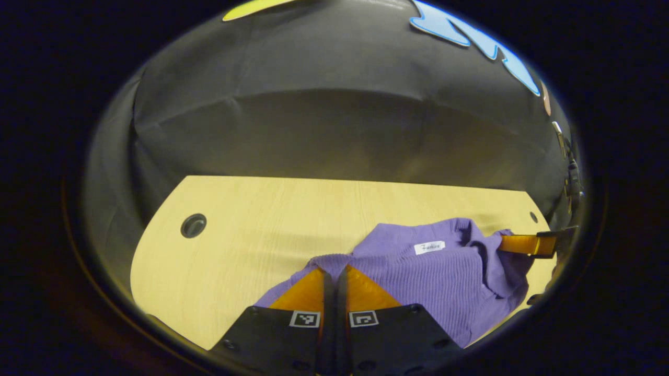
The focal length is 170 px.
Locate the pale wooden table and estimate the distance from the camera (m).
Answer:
[261,219], 0.247 m

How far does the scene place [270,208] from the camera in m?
0.267

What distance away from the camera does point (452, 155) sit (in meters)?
0.267

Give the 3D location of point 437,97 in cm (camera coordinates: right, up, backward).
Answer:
(17.2, 18.0, -19.4)

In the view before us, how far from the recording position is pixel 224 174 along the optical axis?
1.166 feet

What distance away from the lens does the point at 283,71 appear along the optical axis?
0.199 metres

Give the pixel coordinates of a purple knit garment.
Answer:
(434, 271)

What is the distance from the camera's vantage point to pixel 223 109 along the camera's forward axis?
0.803 feet

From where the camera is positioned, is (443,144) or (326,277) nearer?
(326,277)

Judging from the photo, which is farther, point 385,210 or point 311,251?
point 385,210

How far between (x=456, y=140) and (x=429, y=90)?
0.118 m

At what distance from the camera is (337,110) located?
0.250 metres

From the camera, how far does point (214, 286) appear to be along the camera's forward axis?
145 mm

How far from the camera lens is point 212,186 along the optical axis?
311 mm

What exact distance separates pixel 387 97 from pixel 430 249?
10.63 inches

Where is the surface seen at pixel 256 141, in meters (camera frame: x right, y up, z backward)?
(-0.157, 0.120, -0.298)

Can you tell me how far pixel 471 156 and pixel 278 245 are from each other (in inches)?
16.07

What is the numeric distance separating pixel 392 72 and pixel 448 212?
0.981 feet
